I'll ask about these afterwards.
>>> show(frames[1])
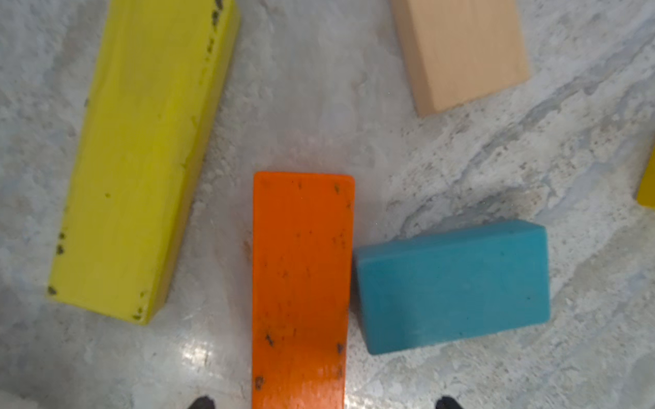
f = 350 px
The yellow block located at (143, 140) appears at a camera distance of 9.2 centimetres.
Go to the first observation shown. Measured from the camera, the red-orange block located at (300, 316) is 10.2 centimetres away.
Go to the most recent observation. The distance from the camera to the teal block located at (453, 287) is 10.4 centimetres.
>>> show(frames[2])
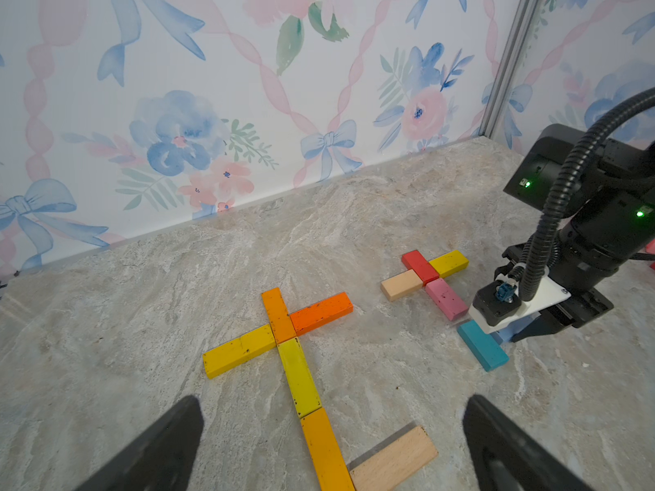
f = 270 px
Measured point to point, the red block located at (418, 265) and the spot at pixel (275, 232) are 27.2 centimetres apart.
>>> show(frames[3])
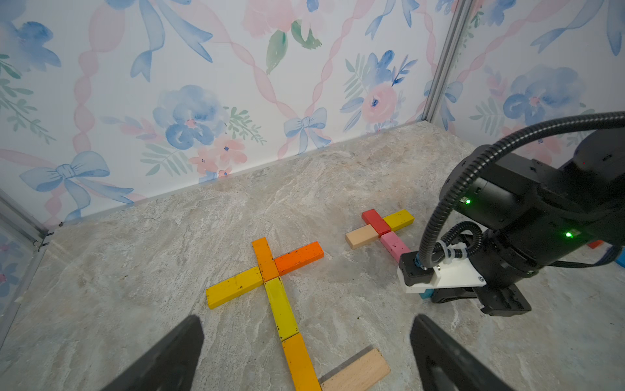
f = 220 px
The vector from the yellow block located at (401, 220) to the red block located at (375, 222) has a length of 5.5 centimetres.
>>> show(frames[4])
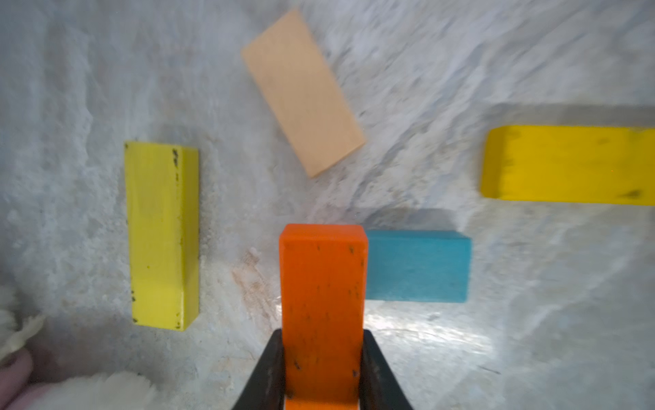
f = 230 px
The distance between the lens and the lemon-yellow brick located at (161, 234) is 11.2 centimetres.
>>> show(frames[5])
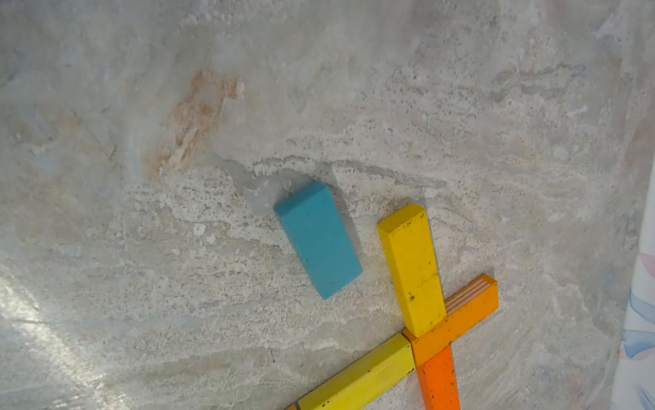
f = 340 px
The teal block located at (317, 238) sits 18.4 centimetres from the camera.
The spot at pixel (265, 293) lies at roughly 19.5 centimetres from the camera.
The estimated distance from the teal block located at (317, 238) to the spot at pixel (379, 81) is 8.7 centimetres.
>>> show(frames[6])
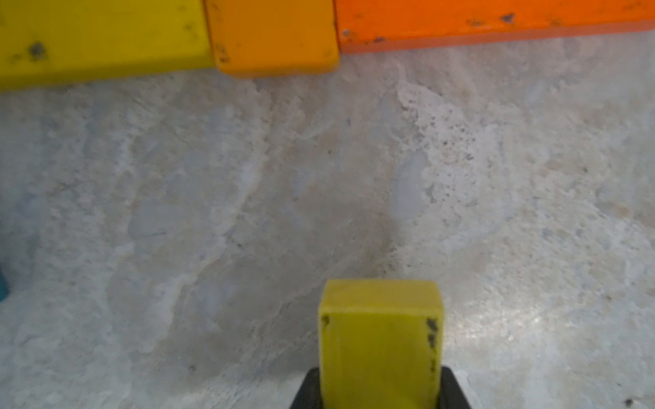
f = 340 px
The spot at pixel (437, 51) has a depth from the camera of 8.8 centimetres.
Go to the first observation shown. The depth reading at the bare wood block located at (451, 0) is 9.3 centimetres.
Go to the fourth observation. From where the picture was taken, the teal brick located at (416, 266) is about 10.6 centimetres away.
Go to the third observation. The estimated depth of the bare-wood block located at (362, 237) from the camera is 42.9 centimetres.
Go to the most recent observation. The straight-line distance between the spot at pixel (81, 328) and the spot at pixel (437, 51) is 12.7 centimetres.
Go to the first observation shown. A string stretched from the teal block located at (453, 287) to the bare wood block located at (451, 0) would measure 7.5 centimetres.
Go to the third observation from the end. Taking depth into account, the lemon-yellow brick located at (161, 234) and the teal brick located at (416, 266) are 12.3 centimetres apart.
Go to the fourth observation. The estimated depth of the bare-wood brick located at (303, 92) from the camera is 9.8 centimetres.
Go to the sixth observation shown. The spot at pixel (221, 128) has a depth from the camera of 9.7 centimetres.
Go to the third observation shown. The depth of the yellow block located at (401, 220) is 45.6 centimetres.
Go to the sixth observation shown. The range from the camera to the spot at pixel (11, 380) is 11.8 centimetres.
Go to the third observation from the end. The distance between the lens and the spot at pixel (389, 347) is 12.9 centimetres.
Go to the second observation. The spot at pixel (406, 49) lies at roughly 59.0 centimetres from the camera.
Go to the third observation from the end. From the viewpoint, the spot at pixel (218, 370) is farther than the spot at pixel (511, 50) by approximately 3.6 centimetres.
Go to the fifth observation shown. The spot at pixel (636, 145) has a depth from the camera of 32.3 centimetres.
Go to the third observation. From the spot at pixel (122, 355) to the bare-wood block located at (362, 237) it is 41.4 centimetres.
